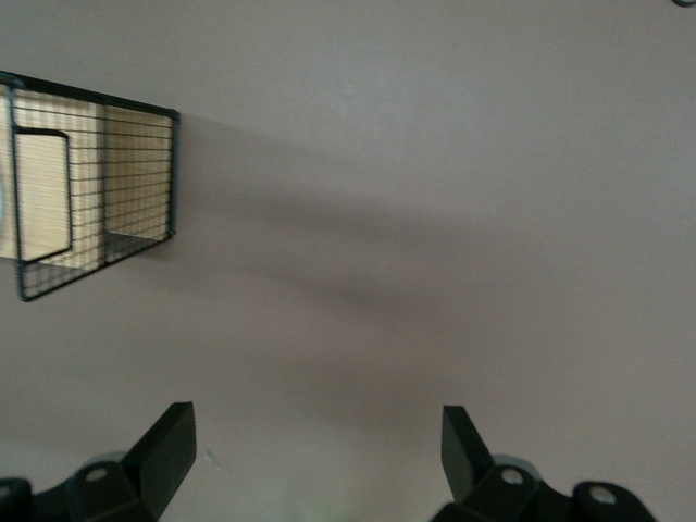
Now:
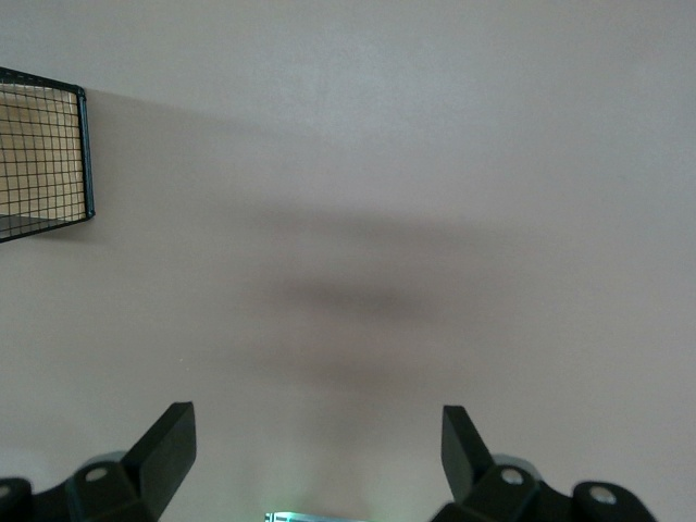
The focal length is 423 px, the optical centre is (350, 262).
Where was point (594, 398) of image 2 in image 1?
[646, 443]
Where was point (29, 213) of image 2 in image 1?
[116, 231]
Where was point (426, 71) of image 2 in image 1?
[517, 120]
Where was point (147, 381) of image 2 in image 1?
[208, 397]
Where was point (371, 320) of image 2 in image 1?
[436, 353]
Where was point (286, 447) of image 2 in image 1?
[338, 470]
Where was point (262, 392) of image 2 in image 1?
[321, 415]
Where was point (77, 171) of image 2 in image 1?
[165, 193]
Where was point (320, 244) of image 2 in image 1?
[394, 277]
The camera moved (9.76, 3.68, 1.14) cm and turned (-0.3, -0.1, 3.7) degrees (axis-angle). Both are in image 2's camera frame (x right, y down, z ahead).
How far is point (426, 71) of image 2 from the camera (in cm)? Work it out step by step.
Same point in image 1: (517, 120)
Lens distortion: small
With the camera's turn undone = (517, 120) rotated by (0.3, 0.1, -3.7) degrees = (509, 107)
Disparity in x = 509 - 426 = 83 px
Pixels from centre = 509 - 350 = 159 px
Depth = (focal length · move right - pixels from centre · move ahead) / disparity = (423 · 9.76 - 159 · 1.14) / 83 = (4128.48 - 181.26) / 83 = 3947.22 / 83 = 47.6 cm
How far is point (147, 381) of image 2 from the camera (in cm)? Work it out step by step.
Same point in image 1: (208, 397)
Lens distortion: small
With the camera's turn undone = (208, 397) rotated by (0.3, 0.1, -3.7) degrees = (218, 403)
Disparity in x = 218 - 147 = 71 px
Pixels from centre = 218 - 350 = -132 px
Depth = (focal length · move right - pixels from centre · move ahead) / disparity = (423 · 9.76 - (-132) · 1.14) / 71 = (4128.48 - (-150.48)) / 71 = 4278.96 / 71 = 60.3 cm
